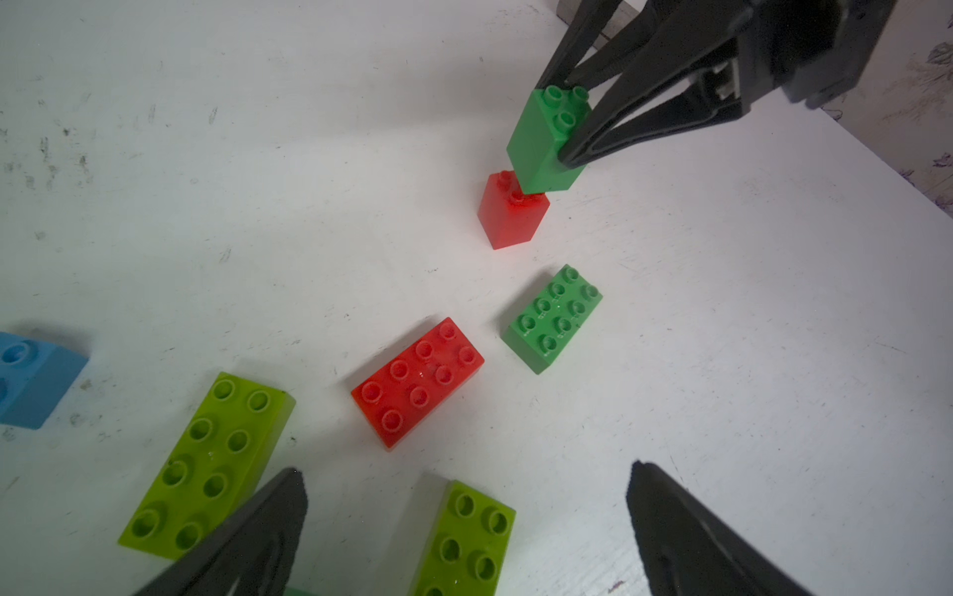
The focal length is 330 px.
Do you know how wide the green toy brick @ (544,328) is?
A) 0.014 meters
B) 0.029 meters
B

How long is the green toy brick @ (544,328) from one end to the other?
A) 0.063 meters
B) 0.021 meters
C) 0.036 meters
A

From the camera's point of view, is the lime green lego brick @ (213,468) or the green toy brick @ (544,328) farther away?
A) the green toy brick
B) the lime green lego brick
A

